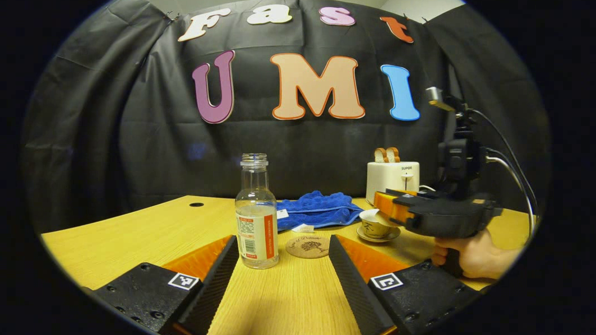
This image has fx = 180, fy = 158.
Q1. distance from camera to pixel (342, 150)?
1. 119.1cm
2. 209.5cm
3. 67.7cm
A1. 3

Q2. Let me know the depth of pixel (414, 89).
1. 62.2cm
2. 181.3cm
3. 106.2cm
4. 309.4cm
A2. 1

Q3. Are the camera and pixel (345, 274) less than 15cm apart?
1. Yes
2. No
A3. 1

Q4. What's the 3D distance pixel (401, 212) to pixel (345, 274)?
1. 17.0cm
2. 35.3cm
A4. 1

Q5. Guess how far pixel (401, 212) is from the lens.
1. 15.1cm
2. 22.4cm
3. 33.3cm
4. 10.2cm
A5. 2

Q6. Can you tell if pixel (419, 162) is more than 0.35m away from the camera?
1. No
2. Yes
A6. 2

